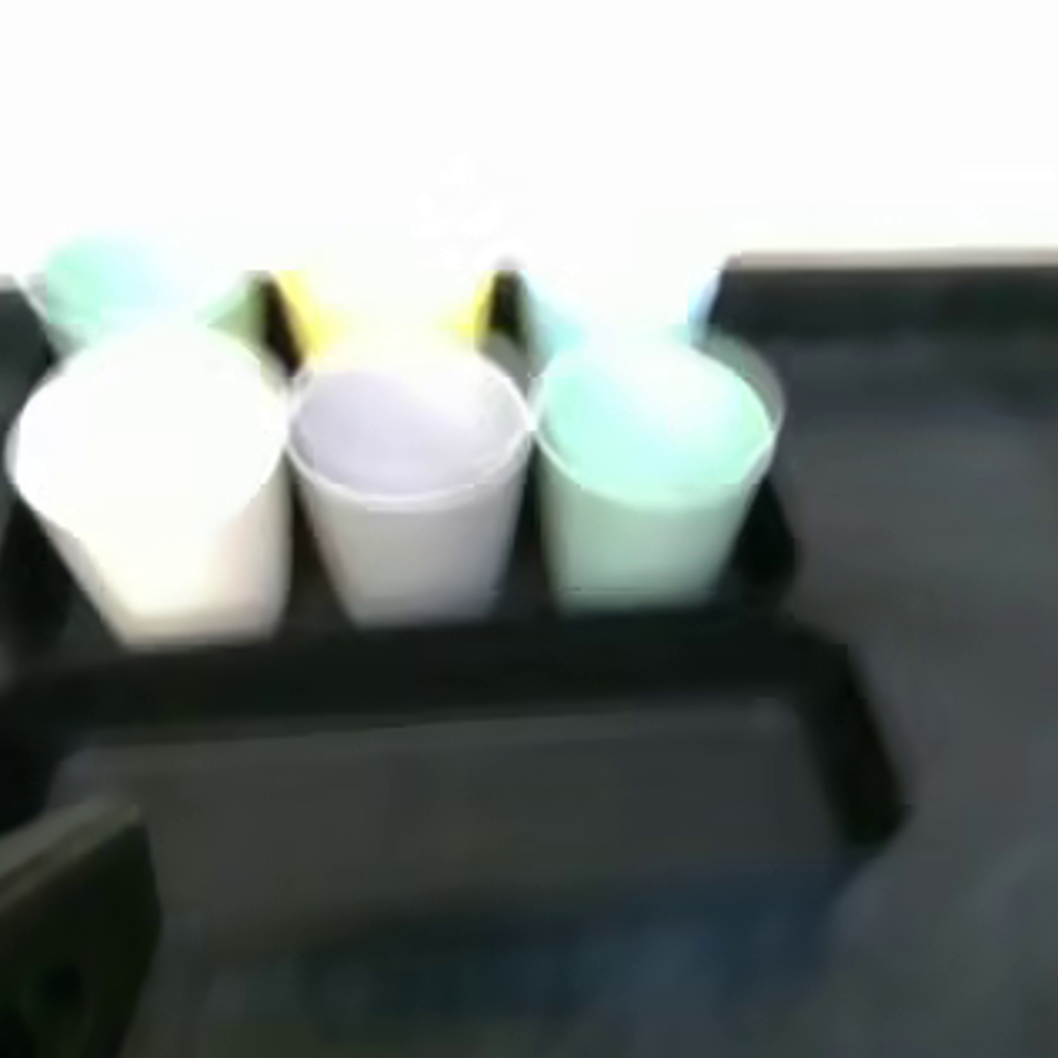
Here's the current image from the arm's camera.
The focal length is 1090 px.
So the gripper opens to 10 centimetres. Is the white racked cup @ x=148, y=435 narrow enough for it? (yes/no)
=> Yes.
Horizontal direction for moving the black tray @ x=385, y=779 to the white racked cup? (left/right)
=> Left.
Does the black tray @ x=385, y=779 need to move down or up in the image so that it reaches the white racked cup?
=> Up.
